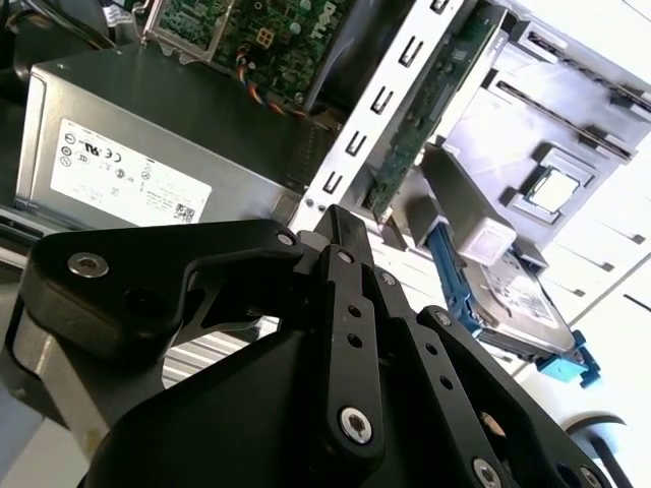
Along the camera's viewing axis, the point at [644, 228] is 16 inches out.
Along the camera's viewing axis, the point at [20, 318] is 3 inches out.
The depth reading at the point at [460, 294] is 11 inches.
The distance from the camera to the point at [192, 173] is 8 inches.
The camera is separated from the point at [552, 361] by 11 inches.
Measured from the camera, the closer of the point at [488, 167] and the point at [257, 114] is the point at [257, 114].
